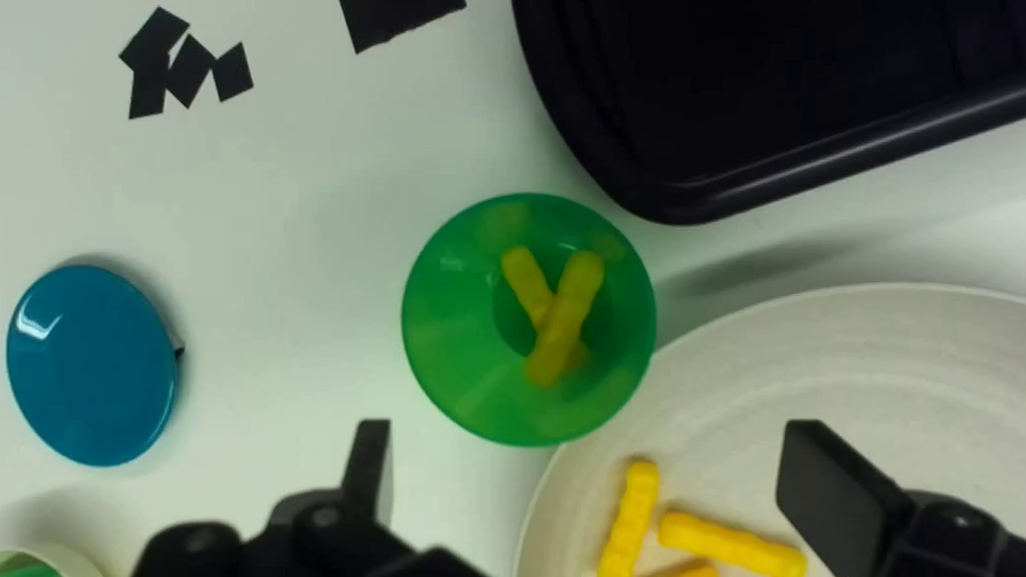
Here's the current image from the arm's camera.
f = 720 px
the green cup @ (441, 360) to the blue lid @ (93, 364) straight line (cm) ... 20
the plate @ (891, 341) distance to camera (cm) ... 25
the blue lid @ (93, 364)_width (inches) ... 4
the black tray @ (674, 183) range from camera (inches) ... 10
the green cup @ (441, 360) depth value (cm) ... 25
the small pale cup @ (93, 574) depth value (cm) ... 35
